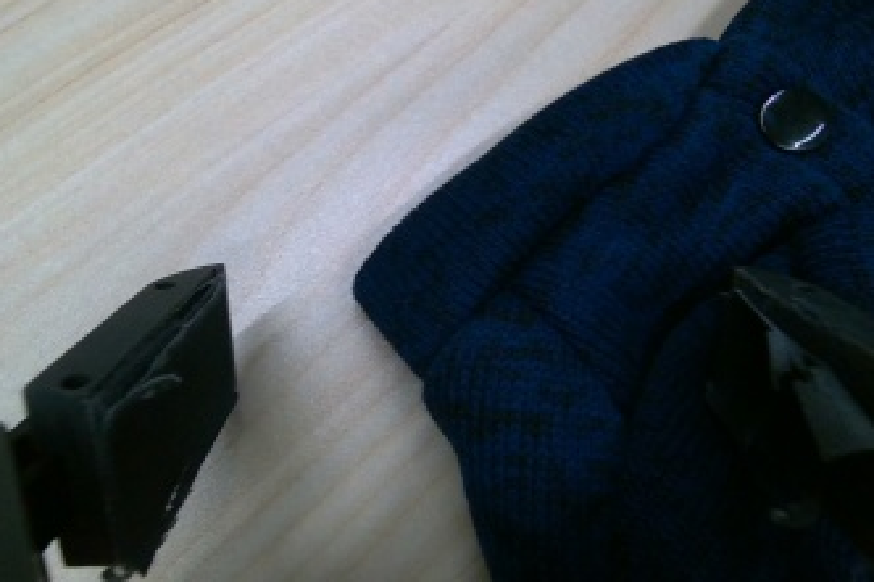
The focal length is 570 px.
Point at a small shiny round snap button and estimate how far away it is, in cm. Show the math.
Position in the image: (798, 122)
Opposite edges: (759, 119), (830, 119)
Size in pixels = 830 - 759 = 71 px
Actual size ≈ 1.2 cm
Depth = focal length * actual size / size in pixels = 570 * 1.2 / 71 = 9.6 cm
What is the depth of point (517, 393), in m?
0.082
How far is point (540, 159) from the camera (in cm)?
9.7
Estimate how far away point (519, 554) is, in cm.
7.8
